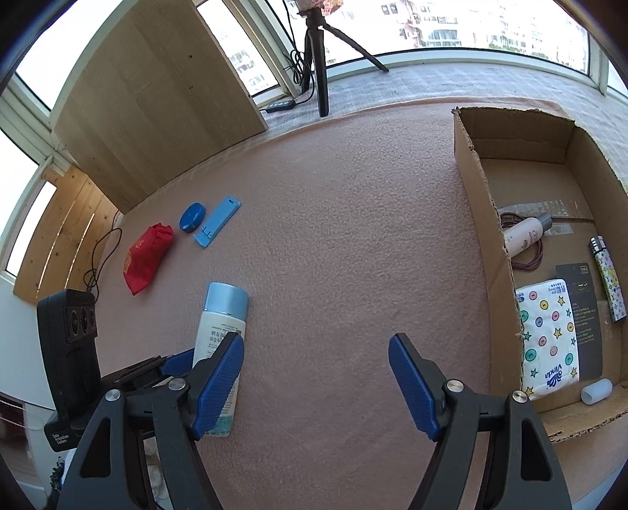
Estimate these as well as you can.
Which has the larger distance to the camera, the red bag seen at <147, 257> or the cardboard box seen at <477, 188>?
the red bag
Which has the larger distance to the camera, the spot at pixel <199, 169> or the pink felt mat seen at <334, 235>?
the spot at pixel <199, 169>
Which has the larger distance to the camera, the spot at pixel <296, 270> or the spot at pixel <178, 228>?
the spot at pixel <178, 228>
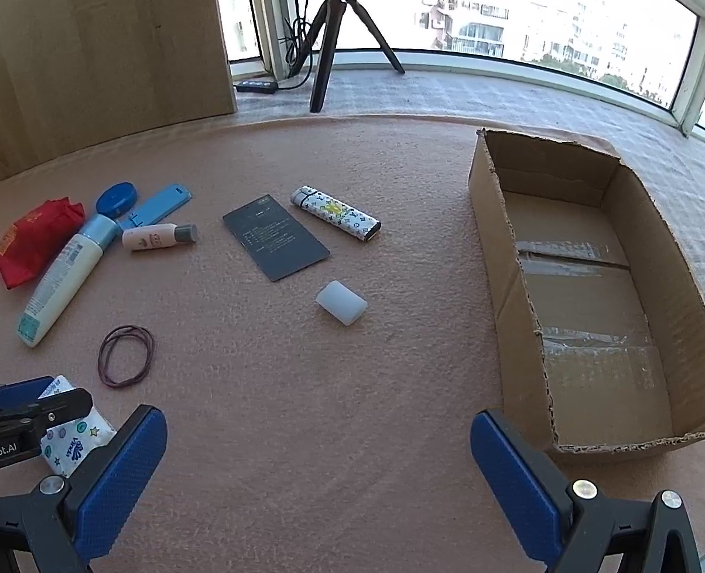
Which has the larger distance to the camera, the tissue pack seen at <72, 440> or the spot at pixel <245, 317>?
the spot at pixel <245, 317>
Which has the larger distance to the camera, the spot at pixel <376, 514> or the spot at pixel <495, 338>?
the spot at pixel <495, 338>
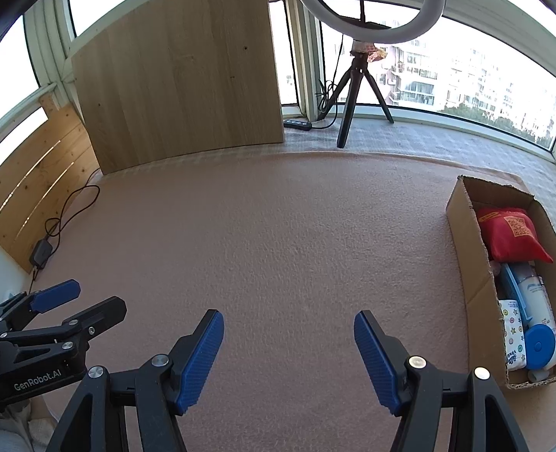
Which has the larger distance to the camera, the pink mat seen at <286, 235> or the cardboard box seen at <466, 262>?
the pink mat
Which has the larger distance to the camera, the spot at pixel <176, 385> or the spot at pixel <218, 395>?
the spot at pixel <218, 395>
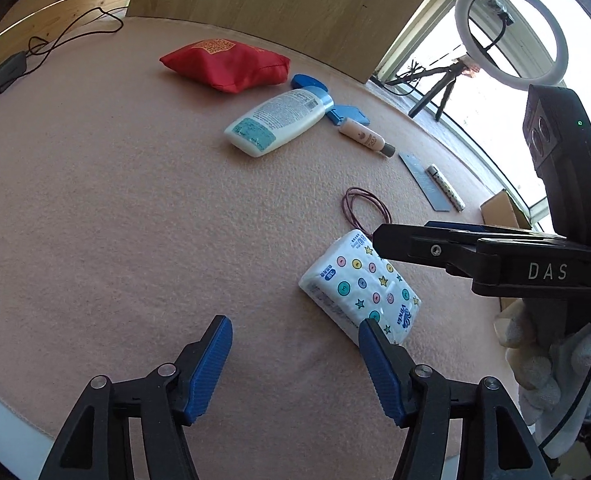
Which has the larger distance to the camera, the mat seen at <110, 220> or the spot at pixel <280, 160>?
the spot at pixel <280, 160>
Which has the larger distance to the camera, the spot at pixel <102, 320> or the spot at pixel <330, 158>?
the spot at pixel <330, 158>
